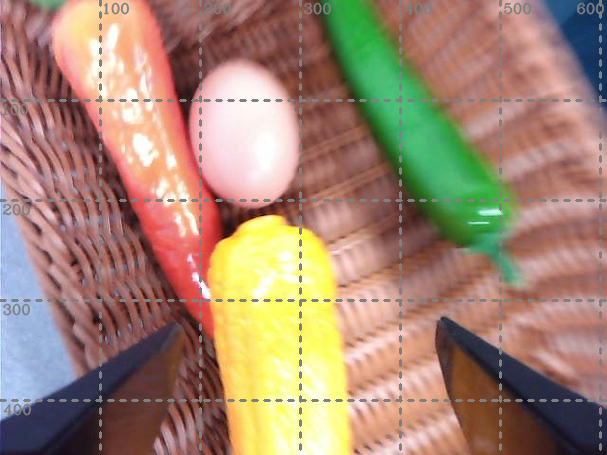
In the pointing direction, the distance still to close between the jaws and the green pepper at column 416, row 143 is 7.2 centimetres.
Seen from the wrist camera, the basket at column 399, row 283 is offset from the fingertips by 4.0 centimetres to the right.
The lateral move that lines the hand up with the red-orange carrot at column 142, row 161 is 6.4 centimetres to the left.
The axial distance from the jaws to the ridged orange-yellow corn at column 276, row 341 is 1.6 centimetres.
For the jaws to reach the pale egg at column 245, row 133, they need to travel 2.6 centimetres to the left, 4.7 centimetres up and 6.5 centimetres forward.
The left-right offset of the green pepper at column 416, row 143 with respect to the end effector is 4.2 centimetres to the right.
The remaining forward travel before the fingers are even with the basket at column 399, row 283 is 7.0 centimetres.
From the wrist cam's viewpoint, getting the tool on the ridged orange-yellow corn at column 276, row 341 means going down.
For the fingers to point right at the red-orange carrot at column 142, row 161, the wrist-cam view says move up.
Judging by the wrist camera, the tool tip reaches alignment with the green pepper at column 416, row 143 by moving up.
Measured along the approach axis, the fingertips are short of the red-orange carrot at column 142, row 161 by 5.7 centimetres.
